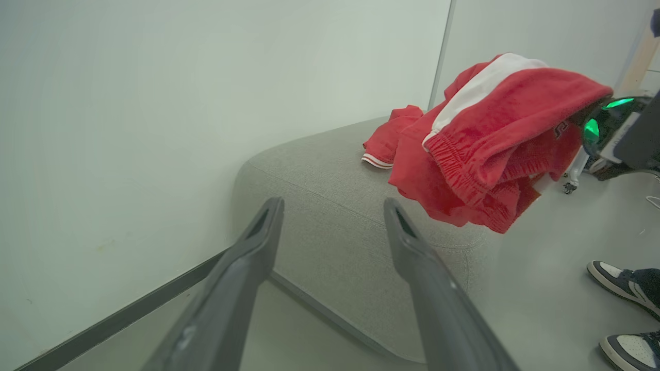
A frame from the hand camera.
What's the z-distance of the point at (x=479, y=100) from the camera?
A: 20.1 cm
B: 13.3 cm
A: 20.1 cm
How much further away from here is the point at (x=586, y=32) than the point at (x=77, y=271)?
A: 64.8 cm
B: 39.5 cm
A: 64.8 cm
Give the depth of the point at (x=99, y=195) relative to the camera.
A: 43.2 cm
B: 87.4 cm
A: 43.2 cm
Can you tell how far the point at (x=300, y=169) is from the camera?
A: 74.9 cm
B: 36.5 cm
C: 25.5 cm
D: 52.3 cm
D: 52.3 cm
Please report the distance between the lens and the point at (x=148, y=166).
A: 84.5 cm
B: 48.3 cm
B: 48.3 cm
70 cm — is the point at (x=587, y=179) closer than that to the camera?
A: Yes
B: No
B: No
